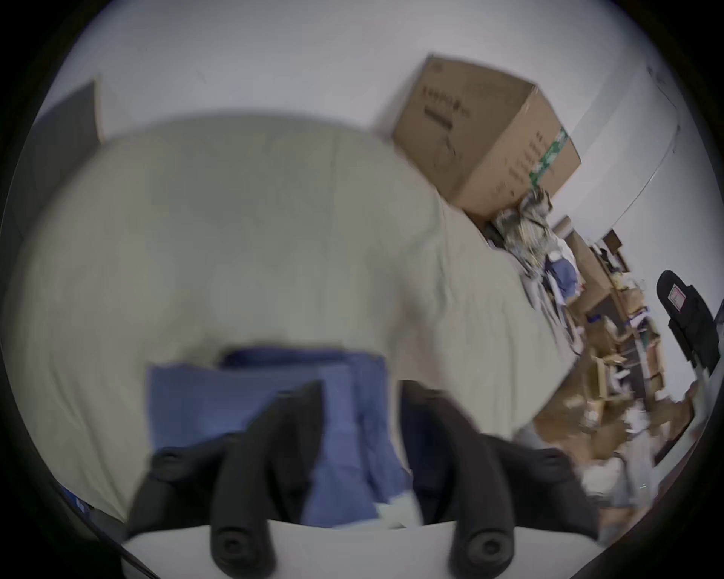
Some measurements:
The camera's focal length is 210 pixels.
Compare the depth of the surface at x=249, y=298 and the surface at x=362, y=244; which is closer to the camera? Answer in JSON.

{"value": "surface at x=249, y=298"}

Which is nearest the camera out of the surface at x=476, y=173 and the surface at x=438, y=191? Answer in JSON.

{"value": "surface at x=476, y=173"}

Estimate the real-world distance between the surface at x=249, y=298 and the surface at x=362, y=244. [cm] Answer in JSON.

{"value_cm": 20.4}

